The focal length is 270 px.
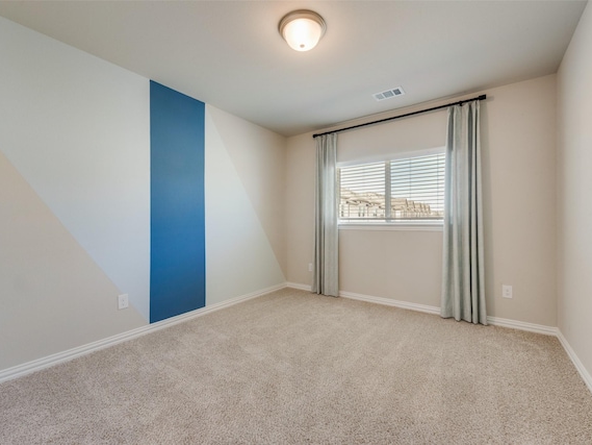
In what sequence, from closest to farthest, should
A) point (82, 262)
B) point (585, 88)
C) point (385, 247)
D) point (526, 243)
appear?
point (585, 88) < point (82, 262) < point (526, 243) < point (385, 247)

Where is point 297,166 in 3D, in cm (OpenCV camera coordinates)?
(2, -88, 427)

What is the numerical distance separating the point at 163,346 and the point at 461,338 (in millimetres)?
2575

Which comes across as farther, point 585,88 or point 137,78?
point 137,78

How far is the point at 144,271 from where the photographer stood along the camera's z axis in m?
2.59

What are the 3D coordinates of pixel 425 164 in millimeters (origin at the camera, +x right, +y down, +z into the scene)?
(1521, -687, 3210)

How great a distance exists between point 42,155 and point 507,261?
13.4ft

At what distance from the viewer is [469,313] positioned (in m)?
2.76

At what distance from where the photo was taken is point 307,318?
2914 millimetres

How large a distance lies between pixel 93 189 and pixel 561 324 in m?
4.11

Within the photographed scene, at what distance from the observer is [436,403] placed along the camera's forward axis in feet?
5.00

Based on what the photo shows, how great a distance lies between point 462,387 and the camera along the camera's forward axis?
168 cm

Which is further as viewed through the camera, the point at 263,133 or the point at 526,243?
the point at 263,133

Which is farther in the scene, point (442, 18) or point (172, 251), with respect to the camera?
point (172, 251)

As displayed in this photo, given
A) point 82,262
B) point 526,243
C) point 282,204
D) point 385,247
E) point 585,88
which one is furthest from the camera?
point 282,204

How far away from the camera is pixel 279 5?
171 centimetres

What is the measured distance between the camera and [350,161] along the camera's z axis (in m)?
3.72

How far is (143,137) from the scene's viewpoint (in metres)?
2.60

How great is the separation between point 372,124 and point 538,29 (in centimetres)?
174

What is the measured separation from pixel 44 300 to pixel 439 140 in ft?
12.8

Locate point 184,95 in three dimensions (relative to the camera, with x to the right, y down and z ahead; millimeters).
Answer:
(-1211, -1380, 2955)

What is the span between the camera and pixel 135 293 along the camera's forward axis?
8.28 feet

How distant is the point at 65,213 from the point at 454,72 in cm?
347
